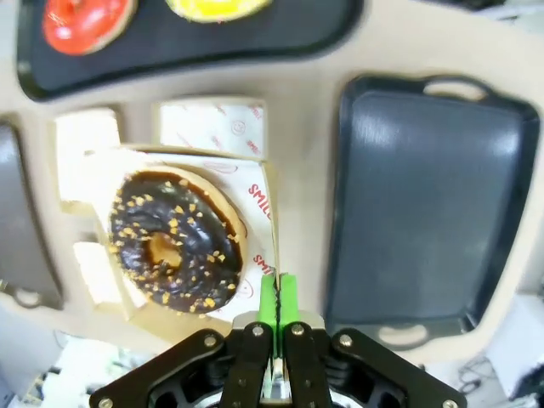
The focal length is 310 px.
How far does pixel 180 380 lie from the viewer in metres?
0.084

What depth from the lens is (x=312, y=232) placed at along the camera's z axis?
1.320 feet

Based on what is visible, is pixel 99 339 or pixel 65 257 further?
pixel 99 339

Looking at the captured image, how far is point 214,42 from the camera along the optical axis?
31.1 centimetres

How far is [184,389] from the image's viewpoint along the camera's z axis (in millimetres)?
85

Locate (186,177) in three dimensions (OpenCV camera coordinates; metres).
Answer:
(-0.039, -0.015, 0.136)

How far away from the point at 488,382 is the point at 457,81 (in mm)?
2703

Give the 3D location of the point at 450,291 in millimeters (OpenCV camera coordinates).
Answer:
(283, 129, 425)

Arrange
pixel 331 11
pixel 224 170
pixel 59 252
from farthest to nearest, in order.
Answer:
pixel 59 252, pixel 331 11, pixel 224 170

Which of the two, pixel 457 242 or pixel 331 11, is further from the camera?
pixel 457 242

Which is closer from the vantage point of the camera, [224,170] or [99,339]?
[224,170]

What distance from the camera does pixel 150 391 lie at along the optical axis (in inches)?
2.85

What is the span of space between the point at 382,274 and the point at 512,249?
21.1 cm

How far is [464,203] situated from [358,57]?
0.237m

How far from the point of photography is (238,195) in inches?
5.40

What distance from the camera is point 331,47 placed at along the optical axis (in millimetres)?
305

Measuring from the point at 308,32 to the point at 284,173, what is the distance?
17.0 centimetres

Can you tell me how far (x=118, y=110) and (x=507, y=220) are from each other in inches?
22.15

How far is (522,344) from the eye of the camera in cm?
123.7

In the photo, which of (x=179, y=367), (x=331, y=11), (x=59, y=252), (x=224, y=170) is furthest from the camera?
(x=59, y=252)

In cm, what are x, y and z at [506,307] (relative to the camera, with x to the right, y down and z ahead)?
(44.1, 18.2, 44.3)

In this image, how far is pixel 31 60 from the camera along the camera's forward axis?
1.057 feet

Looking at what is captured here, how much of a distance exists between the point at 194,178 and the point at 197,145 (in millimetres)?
244
